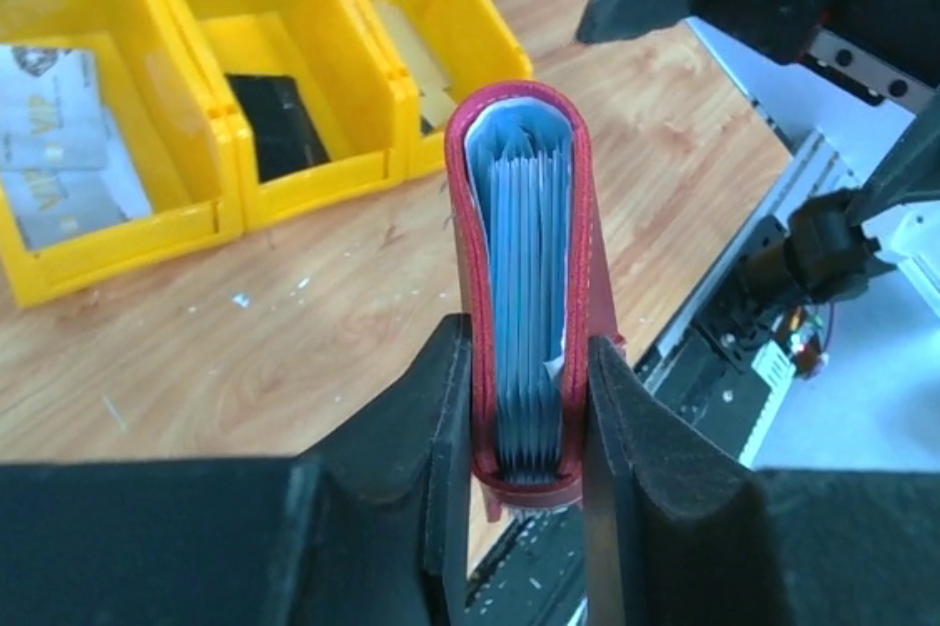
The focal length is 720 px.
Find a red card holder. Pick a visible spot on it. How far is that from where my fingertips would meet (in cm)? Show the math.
Where the fingertips would meet: pixel (531, 322), depth ≈ 14.9 cm
Red card holder: pixel (578, 329), depth ≈ 12.6 cm
Forward = object depth - fingertip depth = 12.6 - 14.9 = -2.3 cm
Right of the fingertips ≈ 0.8 cm
Down from the fingertips ≈ -0.2 cm
Total distance = sqrt(forward^2 + right^2 + down^2) = sqrt((-2.3)^2 + 0.8^2 + (-0.2)^2) = 2.4 cm
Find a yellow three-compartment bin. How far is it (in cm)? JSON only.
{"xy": [348, 9], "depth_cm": 48.4}
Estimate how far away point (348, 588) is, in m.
0.041
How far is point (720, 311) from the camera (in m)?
0.675
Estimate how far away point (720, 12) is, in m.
0.250
